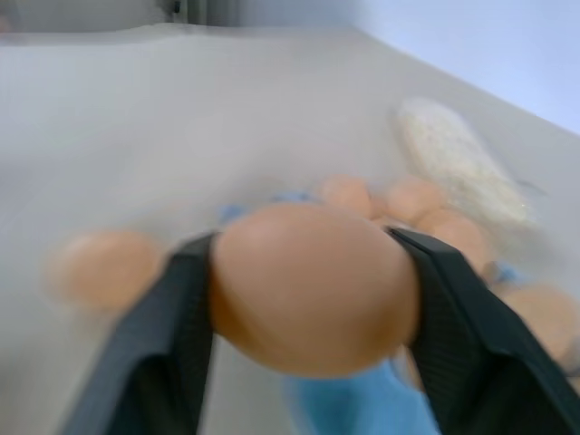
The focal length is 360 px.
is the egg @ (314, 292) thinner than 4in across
yes

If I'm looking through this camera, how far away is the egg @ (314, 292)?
2.8in

